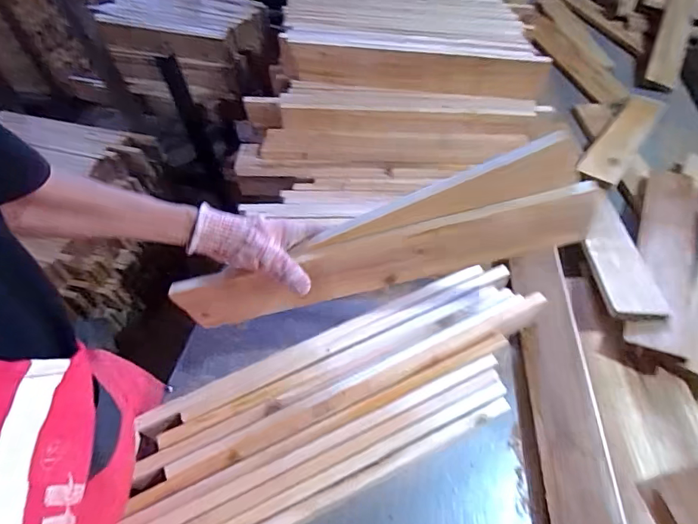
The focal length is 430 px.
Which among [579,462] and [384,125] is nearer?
[579,462]

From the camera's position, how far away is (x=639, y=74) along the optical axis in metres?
1.163

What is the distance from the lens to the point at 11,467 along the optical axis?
0.752ft

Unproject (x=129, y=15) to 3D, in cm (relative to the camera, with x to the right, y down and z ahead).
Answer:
(-71.0, -80.2, 147.8)

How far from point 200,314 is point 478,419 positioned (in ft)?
1.203

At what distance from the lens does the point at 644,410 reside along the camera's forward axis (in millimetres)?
553

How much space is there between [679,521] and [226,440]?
52.4 centimetres

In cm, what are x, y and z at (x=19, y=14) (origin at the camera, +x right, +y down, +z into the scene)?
(-129.3, -97.8, 182.5)

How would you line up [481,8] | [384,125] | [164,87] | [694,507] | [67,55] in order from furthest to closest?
[67,55], [164,87], [481,8], [384,125], [694,507]

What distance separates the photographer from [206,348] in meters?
0.687

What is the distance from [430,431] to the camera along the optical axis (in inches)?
20.36

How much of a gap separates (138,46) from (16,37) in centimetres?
89.2

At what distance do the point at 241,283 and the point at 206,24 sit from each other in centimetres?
124.2

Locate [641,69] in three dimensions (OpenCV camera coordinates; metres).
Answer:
(0.823, -0.541, 1.158)

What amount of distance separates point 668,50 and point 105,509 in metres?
1.511

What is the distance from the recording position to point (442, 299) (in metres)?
0.615

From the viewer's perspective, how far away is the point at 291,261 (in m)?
0.495

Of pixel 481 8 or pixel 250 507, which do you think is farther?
pixel 481 8

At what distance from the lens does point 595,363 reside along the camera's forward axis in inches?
23.50

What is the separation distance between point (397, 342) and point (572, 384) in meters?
0.250

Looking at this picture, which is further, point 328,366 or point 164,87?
point 164,87

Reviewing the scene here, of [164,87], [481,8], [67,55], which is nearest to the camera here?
[481,8]

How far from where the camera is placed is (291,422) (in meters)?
0.528
